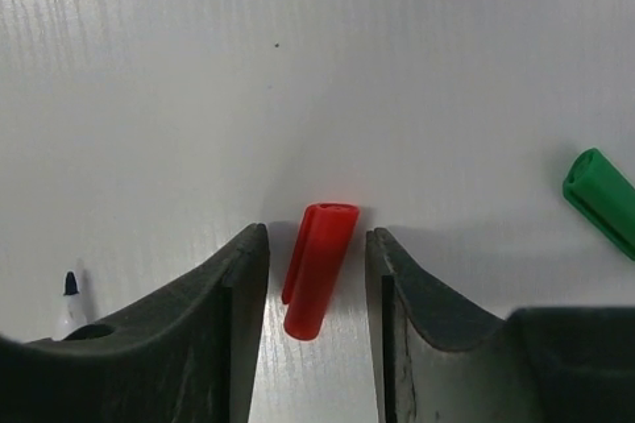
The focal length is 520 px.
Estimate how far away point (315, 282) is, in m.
0.148
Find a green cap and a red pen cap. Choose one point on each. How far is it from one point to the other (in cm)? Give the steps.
Green cap: pixel (597, 190), depth ≈ 13.8 cm
Red pen cap: pixel (324, 233), depth ≈ 14.4 cm
Offset across the image ≈ 7.4 cm
Depth offset = 14.4 − 13.8 = 0.6 cm
Straight-line distance = √(offset across the image² + depth offset²) = √(7.4² + 0.6²) = 7.4 cm
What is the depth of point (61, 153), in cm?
14.9
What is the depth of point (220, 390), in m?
0.093
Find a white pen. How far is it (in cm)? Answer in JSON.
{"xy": [73, 316], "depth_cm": 15.9}
